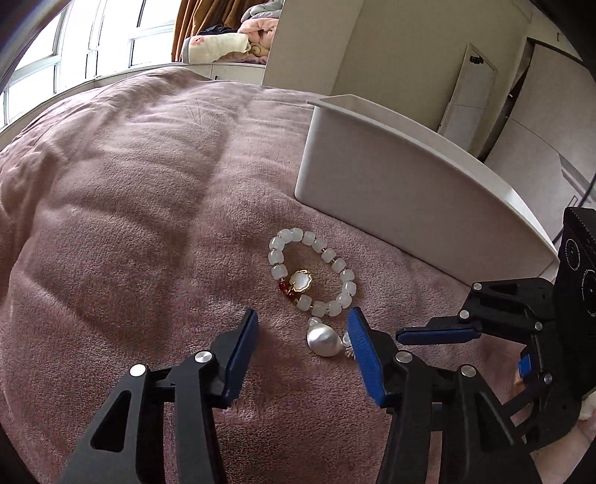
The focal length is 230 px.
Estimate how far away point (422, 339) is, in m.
0.125
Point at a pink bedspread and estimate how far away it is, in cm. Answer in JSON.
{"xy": [145, 195], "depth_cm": 13.9}
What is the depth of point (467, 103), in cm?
106.0
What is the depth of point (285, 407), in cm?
9.9
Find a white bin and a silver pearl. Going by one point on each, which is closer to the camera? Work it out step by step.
White bin: at (375, 170), depth ≈ 16.1 cm
Silver pearl: at (323, 340), depth ≈ 12.9 cm
Depths: 12.9 < 16.1
Closer: silver pearl
